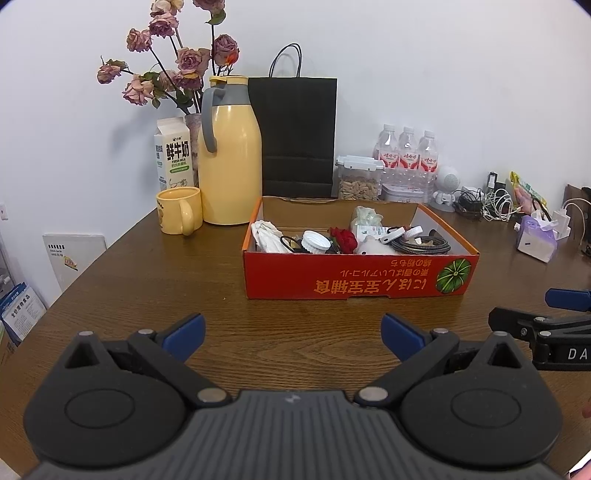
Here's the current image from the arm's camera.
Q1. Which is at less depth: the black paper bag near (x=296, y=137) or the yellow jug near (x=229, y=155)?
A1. yellow jug

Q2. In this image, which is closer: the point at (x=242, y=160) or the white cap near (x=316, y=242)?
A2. white cap near (x=316, y=242)

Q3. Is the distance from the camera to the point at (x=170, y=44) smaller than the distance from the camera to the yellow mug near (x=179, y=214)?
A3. Nope.

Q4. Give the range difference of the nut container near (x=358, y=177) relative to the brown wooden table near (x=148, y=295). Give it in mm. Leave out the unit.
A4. 301

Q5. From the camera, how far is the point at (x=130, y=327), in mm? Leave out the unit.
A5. 289

